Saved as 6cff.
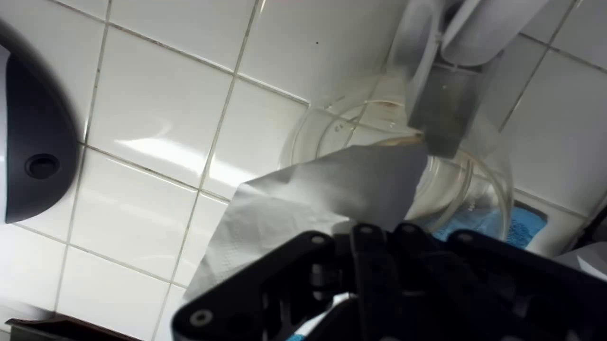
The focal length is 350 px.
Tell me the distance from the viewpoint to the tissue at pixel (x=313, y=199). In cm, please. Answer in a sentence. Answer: The scene depth at the tissue at pixel (x=313, y=199) is 16.1 centimeters.
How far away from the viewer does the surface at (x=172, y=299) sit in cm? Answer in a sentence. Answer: The distance between the lens and the surface at (x=172, y=299) is 37.5 centimeters.
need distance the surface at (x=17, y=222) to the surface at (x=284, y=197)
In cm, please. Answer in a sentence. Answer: The actual distance between the surface at (x=17, y=222) and the surface at (x=284, y=197) is close to 34.5 centimeters.
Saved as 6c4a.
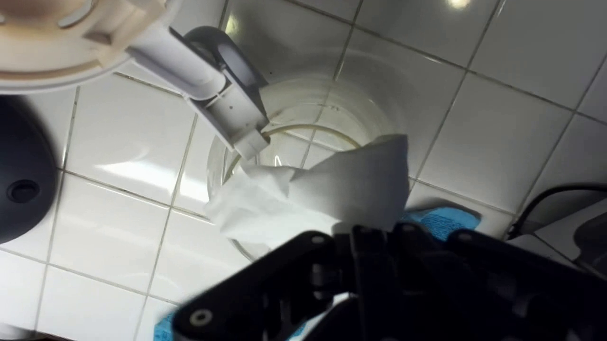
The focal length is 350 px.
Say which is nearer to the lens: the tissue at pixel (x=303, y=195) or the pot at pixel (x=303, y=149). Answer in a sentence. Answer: Checking the tissue at pixel (x=303, y=195) against the pot at pixel (x=303, y=149), the one with less depth is the tissue.
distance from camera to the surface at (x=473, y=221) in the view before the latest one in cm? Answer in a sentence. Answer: The distance from the camera to the surface at (x=473, y=221) in the view before the latest one is 30.5 centimeters.
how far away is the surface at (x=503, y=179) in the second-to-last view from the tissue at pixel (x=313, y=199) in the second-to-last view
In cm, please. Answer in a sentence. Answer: The straight-line distance between the tissue at pixel (x=313, y=199) in the second-to-last view and the surface at (x=503, y=179) in the second-to-last view is 22.2 centimeters.
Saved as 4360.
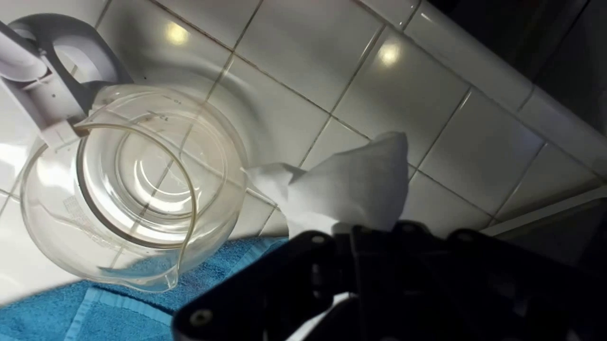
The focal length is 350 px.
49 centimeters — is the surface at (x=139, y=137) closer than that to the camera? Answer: Yep.
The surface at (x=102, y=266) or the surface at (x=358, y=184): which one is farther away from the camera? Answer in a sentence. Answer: Comparing the surface at (x=102, y=266) with the surface at (x=358, y=184), the object at greater depth is the surface at (x=102, y=266).
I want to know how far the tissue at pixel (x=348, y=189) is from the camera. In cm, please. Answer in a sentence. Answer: From the lens, the tissue at pixel (x=348, y=189) is about 15.3 centimeters away.
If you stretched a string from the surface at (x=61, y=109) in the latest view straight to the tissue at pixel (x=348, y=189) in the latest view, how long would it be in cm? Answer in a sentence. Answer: The tissue at pixel (x=348, y=189) in the latest view lies at a distance from the surface at (x=61, y=109) in the latest view of about 16.9 centimeters.
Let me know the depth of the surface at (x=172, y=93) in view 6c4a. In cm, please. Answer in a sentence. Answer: The camera sees the surface at (x=172, y=93) in view 6c4a at a depth of 32.9 centimeters.
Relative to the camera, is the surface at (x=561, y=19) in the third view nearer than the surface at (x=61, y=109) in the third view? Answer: Nope.
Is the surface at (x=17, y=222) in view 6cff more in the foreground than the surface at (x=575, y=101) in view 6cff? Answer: Nope.
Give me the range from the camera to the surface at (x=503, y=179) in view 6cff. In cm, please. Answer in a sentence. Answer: Along the camera's viewing axis, the surface at (x=503, y=179) in view 6cff is 30.4 centimeters out.
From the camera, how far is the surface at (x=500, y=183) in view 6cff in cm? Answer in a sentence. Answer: Along the camera's viewing axis, the surface at (x=500, y=183) in view 6cff is 30.5 centimeters out.
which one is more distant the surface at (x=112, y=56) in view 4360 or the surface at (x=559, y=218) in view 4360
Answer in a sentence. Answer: Between the surface at (x=112, y=56) in view 4360 and the surface at (x=559, y=218) in view 4360, the more distant from the lens is the surface at (x=559, y=218) in view 4360.
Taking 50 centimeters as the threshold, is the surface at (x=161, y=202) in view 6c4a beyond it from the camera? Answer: Nope.
